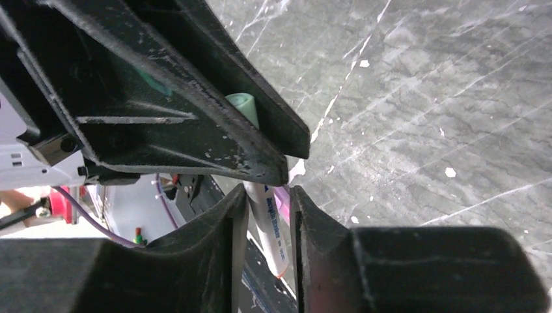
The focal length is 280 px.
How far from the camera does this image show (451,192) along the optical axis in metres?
0.206

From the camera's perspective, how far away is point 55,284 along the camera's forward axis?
1.19 inches

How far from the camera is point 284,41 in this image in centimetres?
30.6

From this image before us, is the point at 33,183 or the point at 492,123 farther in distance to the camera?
the point at 33,183

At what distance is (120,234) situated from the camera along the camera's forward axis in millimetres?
824

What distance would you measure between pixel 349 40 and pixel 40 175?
0.407 metres

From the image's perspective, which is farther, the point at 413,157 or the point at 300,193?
the point at 413,157

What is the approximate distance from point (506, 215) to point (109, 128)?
236 millimetres

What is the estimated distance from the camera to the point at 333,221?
3.66 inches

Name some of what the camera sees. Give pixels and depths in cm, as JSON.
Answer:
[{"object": "white barrel", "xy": [268, 225], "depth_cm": 14.3}]

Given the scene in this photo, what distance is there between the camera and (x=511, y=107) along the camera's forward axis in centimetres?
17.8

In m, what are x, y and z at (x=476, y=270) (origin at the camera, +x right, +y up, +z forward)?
(0.022, -0.013, 0.031)

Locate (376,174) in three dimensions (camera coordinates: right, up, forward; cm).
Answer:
(8.3, -1.7, 24.7)

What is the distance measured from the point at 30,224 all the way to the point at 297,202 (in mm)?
1600

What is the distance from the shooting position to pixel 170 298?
53 millimetres

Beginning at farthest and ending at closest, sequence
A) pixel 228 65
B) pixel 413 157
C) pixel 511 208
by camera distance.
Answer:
1. pixel 413 157
2. pixel 511 208
3. pixel 228 65

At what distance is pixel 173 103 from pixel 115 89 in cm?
2.9

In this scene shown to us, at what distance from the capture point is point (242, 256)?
0.123 metres
